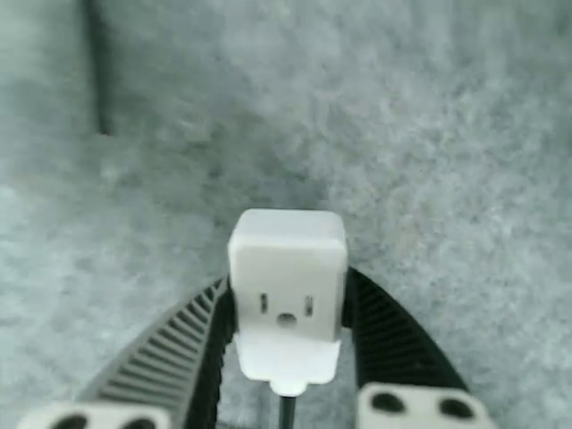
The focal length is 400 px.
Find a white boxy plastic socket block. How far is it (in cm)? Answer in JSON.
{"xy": [287, 254], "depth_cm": 10.4}
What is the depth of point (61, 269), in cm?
15.6
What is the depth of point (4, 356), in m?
0.173
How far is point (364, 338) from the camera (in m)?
0.094
